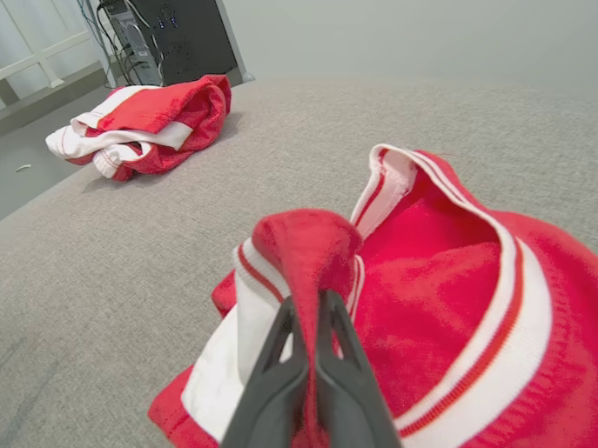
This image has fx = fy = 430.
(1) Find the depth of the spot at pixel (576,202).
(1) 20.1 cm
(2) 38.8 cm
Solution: (1)
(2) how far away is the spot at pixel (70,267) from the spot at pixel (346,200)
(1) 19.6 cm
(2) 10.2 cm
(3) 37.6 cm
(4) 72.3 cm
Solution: (1)
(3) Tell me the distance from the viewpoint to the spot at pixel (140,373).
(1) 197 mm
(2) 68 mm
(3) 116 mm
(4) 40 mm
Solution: (1)
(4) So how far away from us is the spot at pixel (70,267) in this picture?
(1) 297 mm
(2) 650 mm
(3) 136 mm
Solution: (1)
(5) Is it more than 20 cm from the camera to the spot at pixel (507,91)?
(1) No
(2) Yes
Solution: (2)
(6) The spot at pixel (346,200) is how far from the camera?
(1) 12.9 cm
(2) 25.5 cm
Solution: (2)
